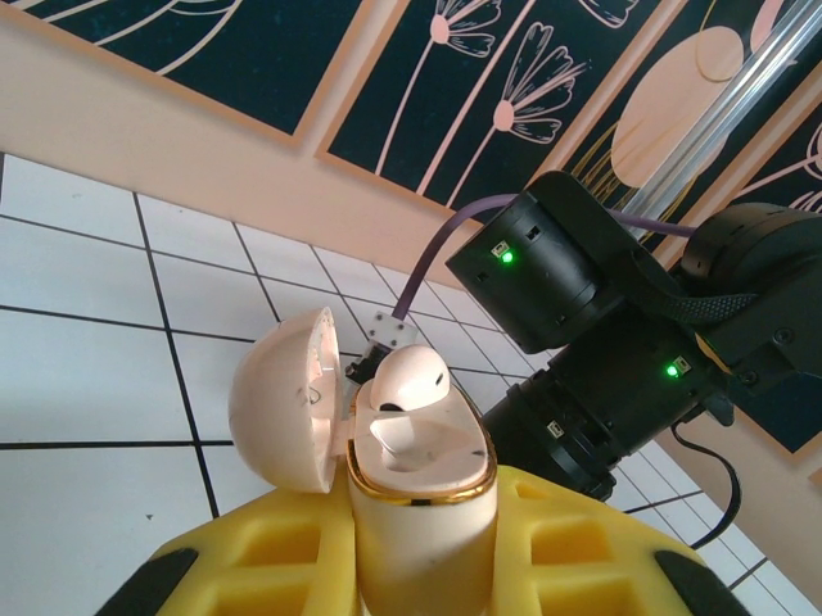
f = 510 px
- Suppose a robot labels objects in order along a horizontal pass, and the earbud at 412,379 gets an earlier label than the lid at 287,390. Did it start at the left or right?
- Right.
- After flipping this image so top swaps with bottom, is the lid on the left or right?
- Left.
